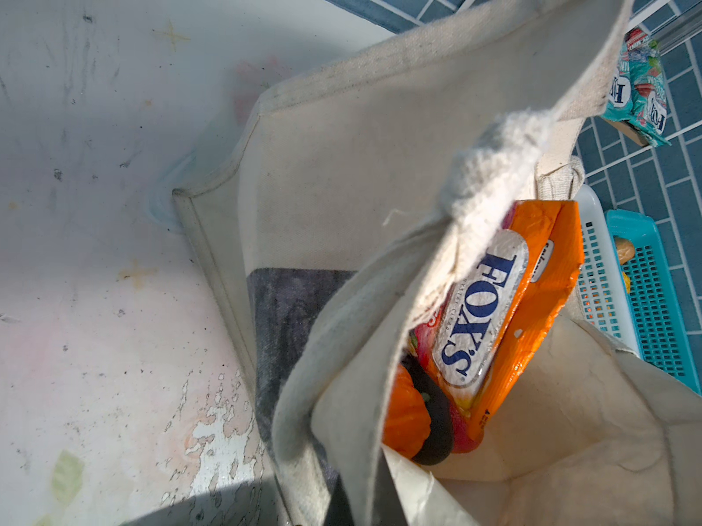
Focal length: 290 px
(1) Determine the distance from the spot at pixel column 188, row 97 to the spot at pixel column 165, row 196.
(A) 595 millimetres (B) 100 millimetres (C) 328 millimetres (D) 181 millimetres
Solution: B
(2) Can you estimate how far the spot at pixel column 252, row 473 is from the spot at pixel column 141, row 482?
(A) 80 millimetres (B) 138 millimetres
Solution: A
(3) In this picture, how far from the camera is the spot at pixel column 167, row 474?
(A) 645 millimetres (B) 222 millimetres (C) 1100 millimetres (D) 378 millimetres
Solution: B
(4) please estimate depth for the spot at pixel column 174, row 445
(A) 229 millimetres (B) 335 millimetres
Solution: A
(5) i need the depth for the spot at pixel column 252, row 473
(A) 151 millimetres (B) 92 millimetres (C) 248 millimetres
Solution: C
(6) Tell me how far into the scene the spot at pixel column 188, row 97 sits, measured from the camera.
(A) 303 millimetres (B) 56 millimetres (C) 98 millimetres (D) 172 millimetres
Solution: A
